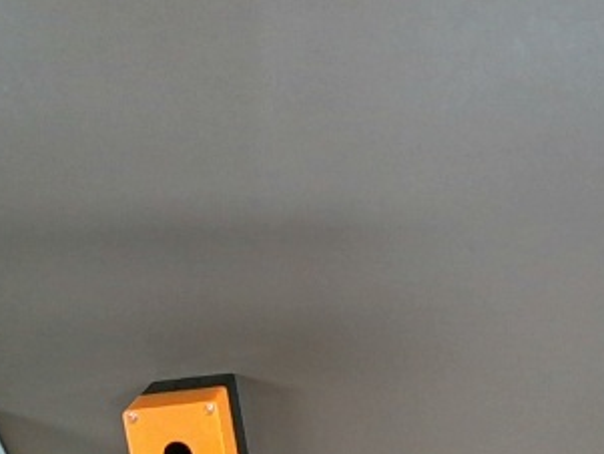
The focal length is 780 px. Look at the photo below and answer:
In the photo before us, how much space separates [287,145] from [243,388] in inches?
7.91

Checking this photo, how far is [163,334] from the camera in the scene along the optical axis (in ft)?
2.117

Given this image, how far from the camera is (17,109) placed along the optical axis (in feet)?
2.079

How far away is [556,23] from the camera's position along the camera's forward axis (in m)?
0.561

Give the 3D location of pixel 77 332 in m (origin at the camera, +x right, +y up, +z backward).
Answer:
(-0.181, -0.086, -0.656)

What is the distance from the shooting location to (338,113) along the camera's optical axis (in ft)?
1.956

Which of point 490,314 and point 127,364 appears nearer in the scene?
point 490,314

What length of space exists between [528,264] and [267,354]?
221 millimetres

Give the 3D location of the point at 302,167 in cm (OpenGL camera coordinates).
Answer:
(0.1, 4.6, -60.7)

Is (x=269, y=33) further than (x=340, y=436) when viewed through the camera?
No

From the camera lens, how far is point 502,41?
569 mm

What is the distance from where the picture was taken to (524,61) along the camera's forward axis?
1.867 feet

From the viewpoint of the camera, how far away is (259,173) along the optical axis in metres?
0.613

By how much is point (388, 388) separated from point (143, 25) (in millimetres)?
342

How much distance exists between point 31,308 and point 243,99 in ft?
0.804

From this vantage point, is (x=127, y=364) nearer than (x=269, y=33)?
No

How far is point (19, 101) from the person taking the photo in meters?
0.632

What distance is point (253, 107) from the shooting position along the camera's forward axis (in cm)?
60.5

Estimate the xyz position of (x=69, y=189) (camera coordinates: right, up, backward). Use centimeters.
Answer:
(-18.2, 2.9, -63.8)

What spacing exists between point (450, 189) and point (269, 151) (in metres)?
0.143

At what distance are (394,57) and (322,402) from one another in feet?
0.921
